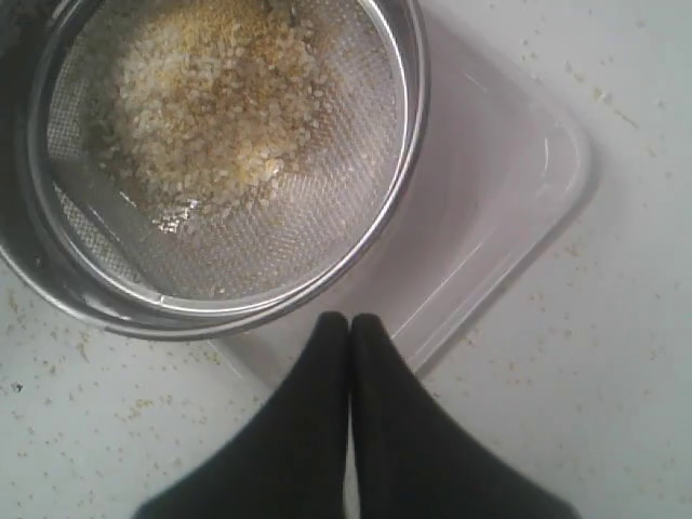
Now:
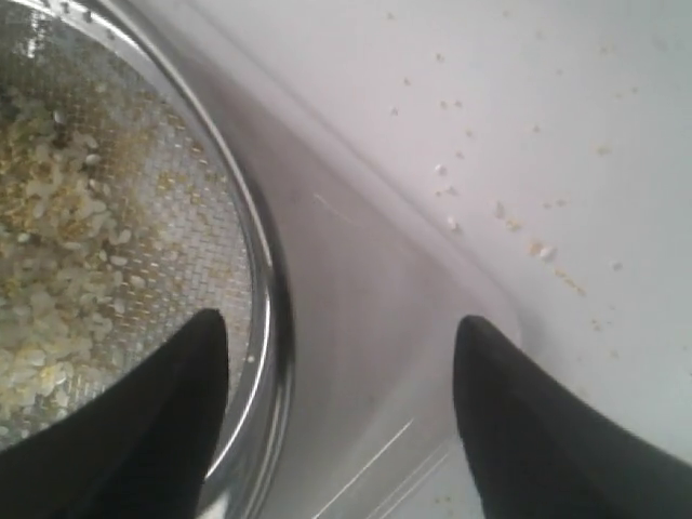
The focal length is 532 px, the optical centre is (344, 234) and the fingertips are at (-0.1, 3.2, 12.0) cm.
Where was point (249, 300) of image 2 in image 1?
[390, 130]
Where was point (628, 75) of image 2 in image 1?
out of view
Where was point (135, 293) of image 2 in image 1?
[325, 115]
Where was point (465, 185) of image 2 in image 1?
[543, 51]
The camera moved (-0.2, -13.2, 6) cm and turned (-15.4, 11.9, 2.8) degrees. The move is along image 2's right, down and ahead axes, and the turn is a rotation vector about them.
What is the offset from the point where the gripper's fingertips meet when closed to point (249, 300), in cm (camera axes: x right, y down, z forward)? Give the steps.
Match in image 1: (390, 130)
Lens distortion: small
Without the rotation = (390, 130) rotated by (15.4, -11.9, -2.8) degrees = (268, -32)
Shift in y = -32 - 300 = -332 px
Pixels from centre = -32 - 234 = -266 px
Depth = (focal length * move down - pixels from centre * move ahead) / shift = (532 * (-13.2) - (-266) * 6) / (-332) = (-7022.4 - (-1596)) / (-332) = -5426.4 / (-332) = 16.3 cm
Right of the camera = (x - centre x) * depth / focal length = (249 - 344) * 16.3 / 532 = -2.9 cm
Down from the camera = (y - centre y) * depth / focal length = (300 - 234) * 16.3 / 532 = 2.0 cm
From the fingertips = (right, down, depth) - fingertips = (-2.9, 2.0, 16.3) - (-0.1, 3.2, 12.0) = (-2.8, -1.2, 4.3) cm
Between the fingers? no
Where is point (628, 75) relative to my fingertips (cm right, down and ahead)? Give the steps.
Match in image 1: out of view, so can't triangulate
Depth ≈ 15.8 cm
Right of the camera = (x - centre x) * depth / focal length = (628 - 344) * 15.8 / 532 = 8.4 cm
Down from the camera = (y - centre y) * depth / focal length = (75 - 234) * 15.8 / 532 = -4.7 cm
From the fingertips = (right, down, depth) - fingertips = (8.4, -4.7, 15.8) - (-0.1, 3.2, 12.0) = (8.5, -7.9, 3.8) cm
Between the fingers? no
